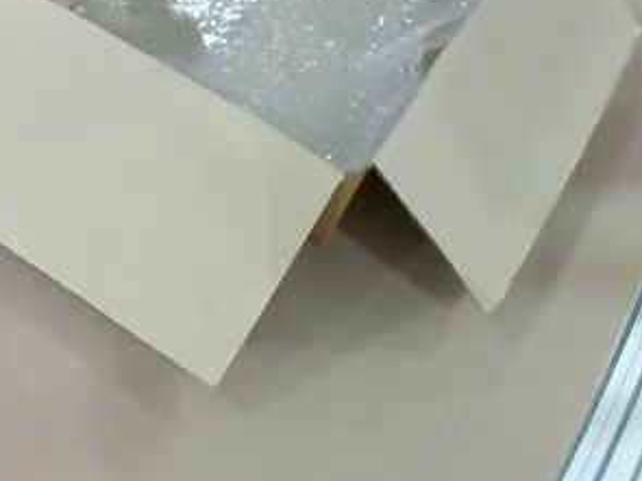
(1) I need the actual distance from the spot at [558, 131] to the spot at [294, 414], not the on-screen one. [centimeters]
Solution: About 22.3 cm, straight-line.
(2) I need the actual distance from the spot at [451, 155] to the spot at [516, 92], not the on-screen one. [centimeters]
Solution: About 6.6 cm, straight-line.
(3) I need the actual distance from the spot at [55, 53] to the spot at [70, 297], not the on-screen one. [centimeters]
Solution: About 13.8 cm, straight-line.
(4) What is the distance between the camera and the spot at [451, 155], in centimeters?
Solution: The depth is 39.1 cm.
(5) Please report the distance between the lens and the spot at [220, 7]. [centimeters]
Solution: I'd estimate 49.9 cm.
